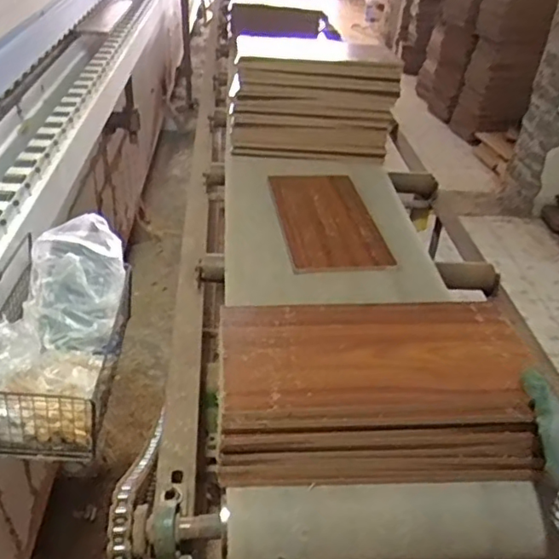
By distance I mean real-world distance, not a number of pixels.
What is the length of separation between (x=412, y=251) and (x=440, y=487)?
530mm

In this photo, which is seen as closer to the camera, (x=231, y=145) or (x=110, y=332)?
(x=110, y=332)

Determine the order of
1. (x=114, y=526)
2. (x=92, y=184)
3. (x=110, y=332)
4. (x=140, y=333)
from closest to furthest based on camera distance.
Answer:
(x=114, y=526)
(x=110, y=332)
(x=92, y=184)
(x=140, y=333)

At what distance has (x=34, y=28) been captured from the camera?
1.183 meters

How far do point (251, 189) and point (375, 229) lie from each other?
0.348 meters

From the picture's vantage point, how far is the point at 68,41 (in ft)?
4.800

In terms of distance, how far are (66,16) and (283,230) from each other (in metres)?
0.791

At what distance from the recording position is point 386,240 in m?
1.189

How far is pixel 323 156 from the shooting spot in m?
1.481

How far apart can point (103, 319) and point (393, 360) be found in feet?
1.193

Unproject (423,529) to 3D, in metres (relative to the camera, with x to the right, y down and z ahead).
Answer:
(0.162, 0.281, 0.646)

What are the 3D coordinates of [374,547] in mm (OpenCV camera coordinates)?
(106, 298, 641)

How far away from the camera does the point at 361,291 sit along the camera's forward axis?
1.044m

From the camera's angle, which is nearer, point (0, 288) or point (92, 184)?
point (0, 288)

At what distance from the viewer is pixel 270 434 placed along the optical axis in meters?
0.630

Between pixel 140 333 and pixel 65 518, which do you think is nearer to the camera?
pixel 65 518

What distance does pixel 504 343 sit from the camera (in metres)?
0.741

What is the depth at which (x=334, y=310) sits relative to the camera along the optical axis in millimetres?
792

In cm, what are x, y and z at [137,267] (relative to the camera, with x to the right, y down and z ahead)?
(-58.6, -5.1, 237.9)

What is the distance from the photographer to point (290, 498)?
2.171 feet

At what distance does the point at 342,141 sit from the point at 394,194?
209mm

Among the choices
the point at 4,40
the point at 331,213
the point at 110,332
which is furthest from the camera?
the point at 331,213

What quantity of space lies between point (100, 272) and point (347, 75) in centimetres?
82.8
